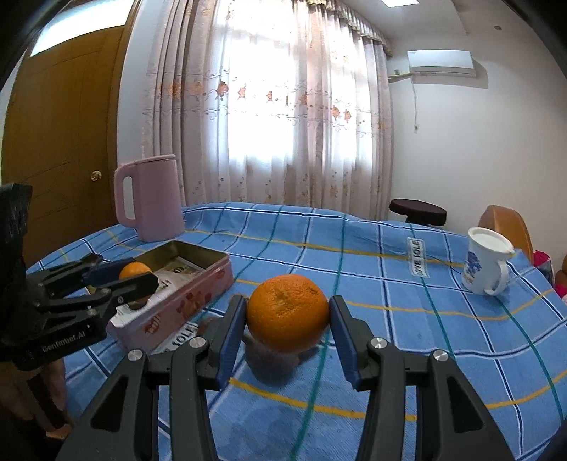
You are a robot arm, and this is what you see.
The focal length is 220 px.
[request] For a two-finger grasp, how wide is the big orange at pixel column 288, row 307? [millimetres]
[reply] 43 mm.
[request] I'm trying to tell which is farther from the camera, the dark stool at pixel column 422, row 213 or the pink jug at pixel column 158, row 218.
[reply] The dark stool.
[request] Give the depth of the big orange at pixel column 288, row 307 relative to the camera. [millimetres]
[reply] 105 mm.
